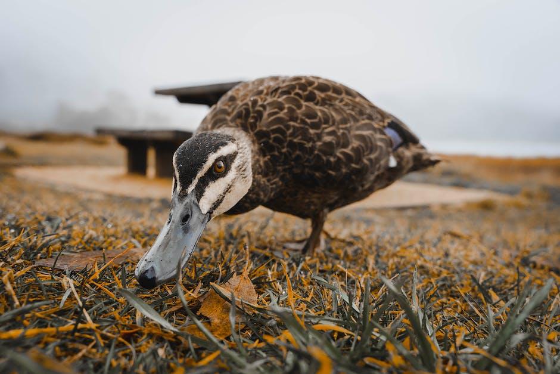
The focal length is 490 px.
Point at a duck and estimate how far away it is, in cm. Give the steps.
Location: (280, 161)
Opposite edges: (137, 264), (394, 116)
Apparent size = √((394 - 137)² + (264 - 116)²) = 297 px
Actual size ≈ 32.0 cm
Distance from the camera = focal length · actual size / apparent size = 490 · 32.0 / 297 = 52.8 cm
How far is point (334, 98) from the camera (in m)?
0.56
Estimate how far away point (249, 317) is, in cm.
34.2
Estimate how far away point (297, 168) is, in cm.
52.0
